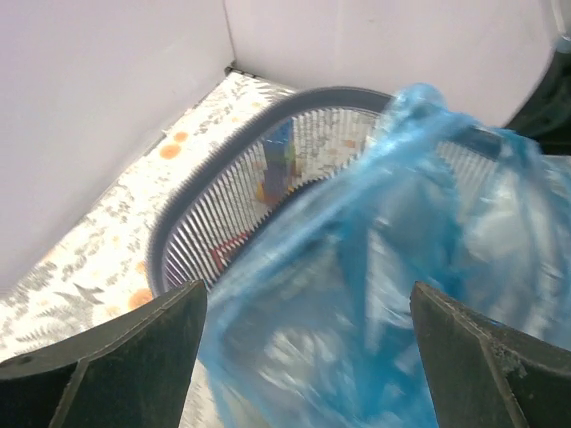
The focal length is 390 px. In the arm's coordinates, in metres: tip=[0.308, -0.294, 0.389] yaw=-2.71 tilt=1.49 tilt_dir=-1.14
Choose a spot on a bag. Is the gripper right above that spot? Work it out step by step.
Bag: at (292, 344)
Spot straight below the gripper: (309, 350)
Error right in the image ~ -0.008 m
Error up in the image ~ 0.004 m
Image right, in the arm's axes = (cos(yaw), sin(yaw)) = (cos(-2.71), sin(-2.71)) = (-0.908, -0.418)
Image up, in the arm's axes = (-sin(yaw), cos(yaw)) = (0.418, -0.908)
Move = error right * image right + error up * image up = -0.008 * (-0.908, -0.418) + 0.004 * (0.418, -0.908) = (0.009, 0.000) m
Target = tip + move = (0.308, -0.294) + (0.009, 0.000) = (0.317, -0.294) m
Length of the move = sqrt(0.009**2 + 0.000**2) = 0.009 m
Lined up (within 0.02 m)? 0.009 < 0.02, so yes
